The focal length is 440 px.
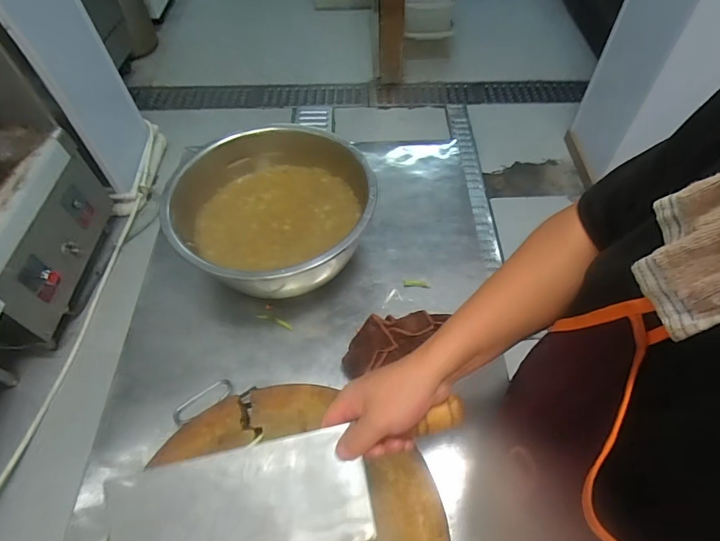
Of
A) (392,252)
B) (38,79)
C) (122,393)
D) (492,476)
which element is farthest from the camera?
(38,79)

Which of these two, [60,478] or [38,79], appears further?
[38,79]

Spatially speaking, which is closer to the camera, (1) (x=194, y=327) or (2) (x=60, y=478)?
(1) (x=194, y=327)

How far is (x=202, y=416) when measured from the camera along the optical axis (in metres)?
0.56

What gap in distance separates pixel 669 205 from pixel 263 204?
672 mm

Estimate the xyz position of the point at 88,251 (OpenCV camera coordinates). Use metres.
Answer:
(-1.015, -0.069, 1.722)

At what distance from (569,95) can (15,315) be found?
266.9cm

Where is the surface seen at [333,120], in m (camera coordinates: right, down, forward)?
(-0.143, -0.835, 2.478)

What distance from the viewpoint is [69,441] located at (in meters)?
1.53

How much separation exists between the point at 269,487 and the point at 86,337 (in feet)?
5.02

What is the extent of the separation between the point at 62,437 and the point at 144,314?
111.3cm

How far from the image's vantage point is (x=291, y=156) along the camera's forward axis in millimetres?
833

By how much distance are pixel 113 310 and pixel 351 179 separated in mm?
1337

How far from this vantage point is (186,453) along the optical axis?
0.54 meters

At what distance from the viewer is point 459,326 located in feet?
1.30

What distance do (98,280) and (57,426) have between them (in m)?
0.58

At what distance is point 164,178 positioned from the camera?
2.23m

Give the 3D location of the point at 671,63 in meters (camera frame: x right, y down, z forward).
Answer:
(1.084, -0.718, 1.484)

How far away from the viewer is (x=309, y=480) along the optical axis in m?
0.42

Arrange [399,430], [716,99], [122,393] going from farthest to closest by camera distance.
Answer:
1. [122,393]
2. [399,430]
3. [716,99]

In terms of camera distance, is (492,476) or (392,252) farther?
(392,252)

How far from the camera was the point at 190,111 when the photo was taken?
266.6cm

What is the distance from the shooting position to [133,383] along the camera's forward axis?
2.278 feet
